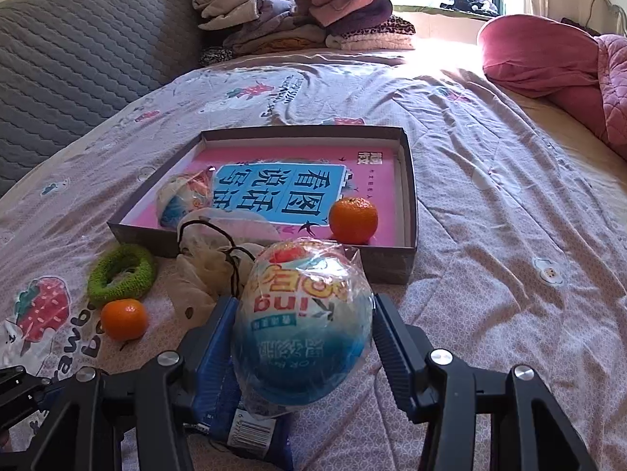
Input: the glossy plastic-wrapped blue-and-white ball at (x=304, y=314) how wide
Output: Just about 48 mm.
Input: Which object lies further away from the lens, the blue snack packet at (x=259, y=438) or the glossy plastic-wrapped blue-and-white ball at (x=304, y=314)?
Output: The blue snack packet is the farther one.
